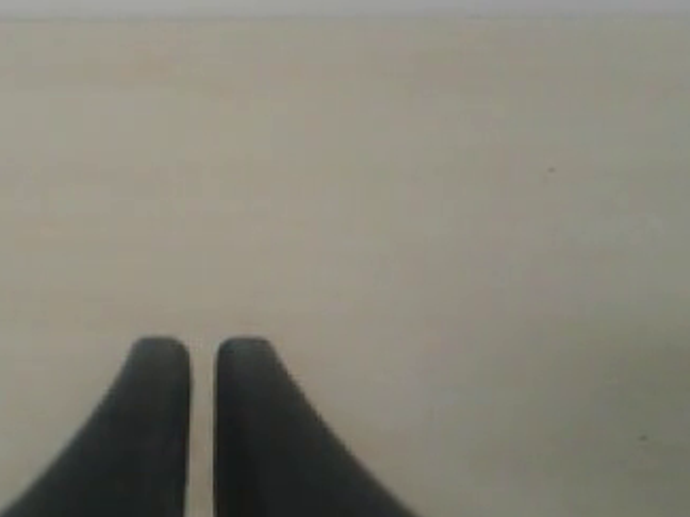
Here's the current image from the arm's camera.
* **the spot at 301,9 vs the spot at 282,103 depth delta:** 92 mm
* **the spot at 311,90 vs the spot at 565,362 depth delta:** 173 mm
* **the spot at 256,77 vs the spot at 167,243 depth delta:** 136 mm
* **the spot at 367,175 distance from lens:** 516 mm
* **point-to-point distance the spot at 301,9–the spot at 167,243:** 260 mm
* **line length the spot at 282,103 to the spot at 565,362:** 233 mm
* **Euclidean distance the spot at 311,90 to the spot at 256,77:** 36 mm
